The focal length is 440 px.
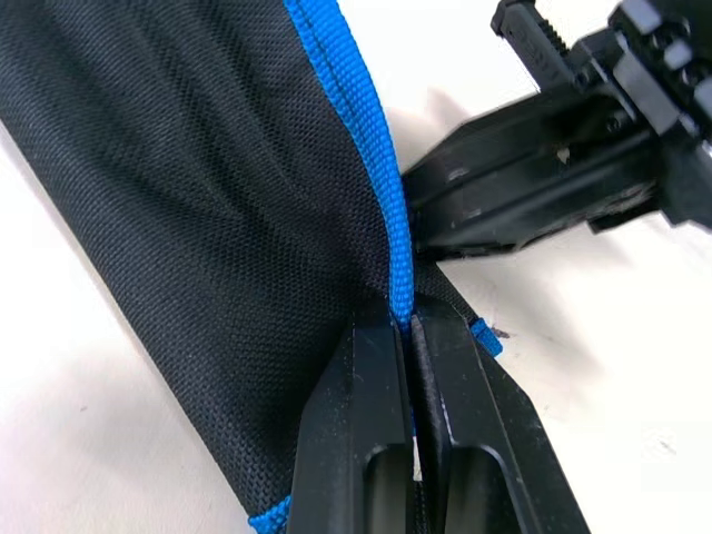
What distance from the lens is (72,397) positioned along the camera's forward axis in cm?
8.9

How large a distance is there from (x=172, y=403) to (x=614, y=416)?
133mm

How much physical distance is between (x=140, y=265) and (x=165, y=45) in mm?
53

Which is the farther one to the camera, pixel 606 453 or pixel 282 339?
pixel 606 453

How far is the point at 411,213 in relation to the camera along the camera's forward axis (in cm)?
10.0

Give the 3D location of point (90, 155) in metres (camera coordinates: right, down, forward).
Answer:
(-0.056, -0.023, 0.092)

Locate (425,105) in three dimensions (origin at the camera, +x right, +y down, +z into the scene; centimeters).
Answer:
(2.7, -6.4, 17.6)

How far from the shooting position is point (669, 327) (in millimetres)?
173

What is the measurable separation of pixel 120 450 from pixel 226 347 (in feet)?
0.105

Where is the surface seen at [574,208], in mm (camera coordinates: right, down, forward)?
(48, -13, 97)

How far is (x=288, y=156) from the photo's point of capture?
0.101 metres

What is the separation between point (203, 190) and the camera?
9.5cm

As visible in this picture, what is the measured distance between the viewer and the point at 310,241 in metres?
0.099

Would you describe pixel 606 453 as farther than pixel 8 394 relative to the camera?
Yes

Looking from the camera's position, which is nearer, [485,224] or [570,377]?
[485,224]

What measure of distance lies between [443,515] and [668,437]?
0.127 m

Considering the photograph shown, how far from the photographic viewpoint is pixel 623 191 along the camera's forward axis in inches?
3.83

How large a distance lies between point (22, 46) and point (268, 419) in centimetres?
9.8

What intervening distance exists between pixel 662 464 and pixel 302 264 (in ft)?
0.439

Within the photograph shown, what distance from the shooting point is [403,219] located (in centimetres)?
8.6

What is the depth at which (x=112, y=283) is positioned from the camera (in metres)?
0.089
